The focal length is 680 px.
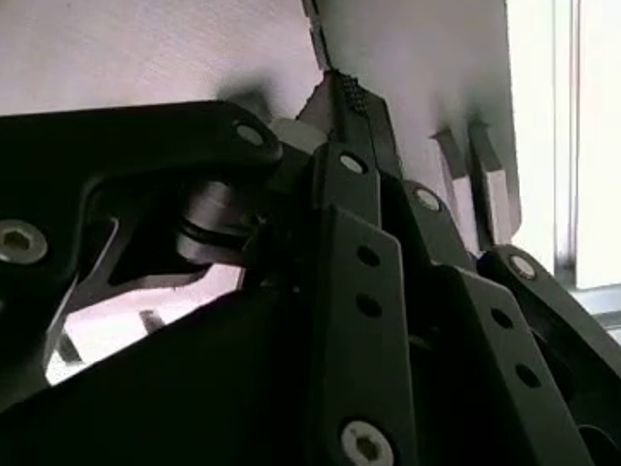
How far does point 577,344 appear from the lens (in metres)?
0.11

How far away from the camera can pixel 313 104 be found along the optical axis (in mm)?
159

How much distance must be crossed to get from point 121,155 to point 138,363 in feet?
0.11

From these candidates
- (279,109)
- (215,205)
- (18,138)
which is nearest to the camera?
(18,138)

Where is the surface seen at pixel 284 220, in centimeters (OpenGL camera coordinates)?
(-0.4, 0.2, -11.5)

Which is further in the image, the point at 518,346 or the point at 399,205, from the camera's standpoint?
the point at 399,205

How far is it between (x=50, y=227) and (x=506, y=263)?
8.0cm

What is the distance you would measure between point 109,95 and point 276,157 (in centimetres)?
10.5

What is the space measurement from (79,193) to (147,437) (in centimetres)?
3.4

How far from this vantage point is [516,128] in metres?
0.22

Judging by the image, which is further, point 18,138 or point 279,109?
point 279,109

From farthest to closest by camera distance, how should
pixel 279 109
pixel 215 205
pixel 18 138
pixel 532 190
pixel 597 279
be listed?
1. pixel 597 279
2. pixel 532 190
3. pixel 279 109
4. pixel 215 205
5. pixel 18 138

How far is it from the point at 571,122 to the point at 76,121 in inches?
6.64

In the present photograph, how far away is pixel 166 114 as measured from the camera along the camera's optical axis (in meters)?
0.11

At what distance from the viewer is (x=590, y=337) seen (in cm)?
11.4

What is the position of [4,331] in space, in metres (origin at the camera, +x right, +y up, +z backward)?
(-0.033, -0.010, -0.073)

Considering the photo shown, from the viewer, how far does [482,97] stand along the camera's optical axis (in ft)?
0.67

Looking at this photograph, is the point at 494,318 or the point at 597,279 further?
the point at 597,279

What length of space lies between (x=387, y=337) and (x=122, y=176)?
0.04m

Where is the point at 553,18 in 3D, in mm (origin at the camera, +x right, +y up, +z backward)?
(71, 63, -195)

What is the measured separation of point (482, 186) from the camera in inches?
8.03

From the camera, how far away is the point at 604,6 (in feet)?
0.63

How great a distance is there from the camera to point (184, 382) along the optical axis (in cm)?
7.4
